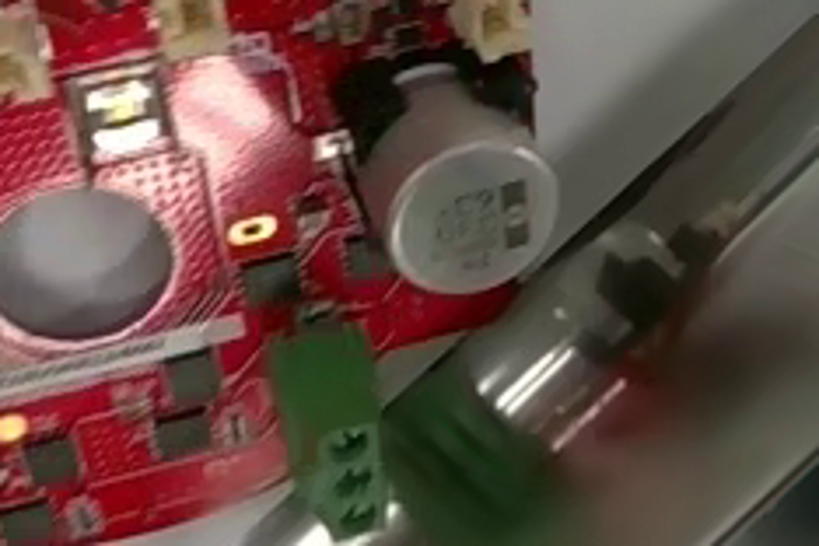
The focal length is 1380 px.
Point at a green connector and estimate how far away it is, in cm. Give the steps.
Pixel: (327, 393)
Endpoints: (311, 326), (361, 534)
Apparent size = sqrt((361 - 311)^2 + (534 - 326)^2) = 214 px
Actual size: about 2.1 cm
Distance = focal length * actual size / apparent size = 1380 * 2.1 / 214 = 13.5 cm
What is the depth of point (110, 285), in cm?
13.5
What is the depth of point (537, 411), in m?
0.145
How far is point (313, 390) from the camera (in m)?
0.133
